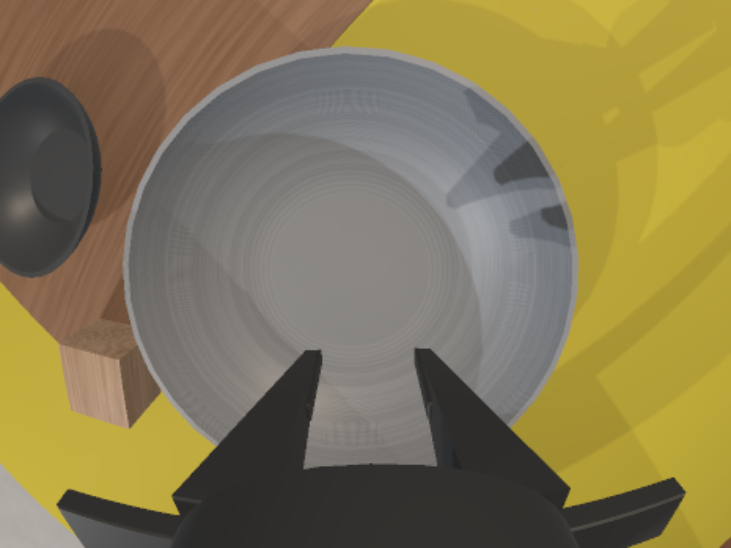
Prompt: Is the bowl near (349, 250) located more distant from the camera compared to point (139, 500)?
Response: no

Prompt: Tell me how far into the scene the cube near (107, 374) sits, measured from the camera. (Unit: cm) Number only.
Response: 17

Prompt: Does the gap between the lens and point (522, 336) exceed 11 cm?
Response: yes

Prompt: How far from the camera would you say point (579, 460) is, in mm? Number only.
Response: 243

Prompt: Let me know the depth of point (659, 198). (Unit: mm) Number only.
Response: 200

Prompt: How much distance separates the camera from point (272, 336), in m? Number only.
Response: 0.21

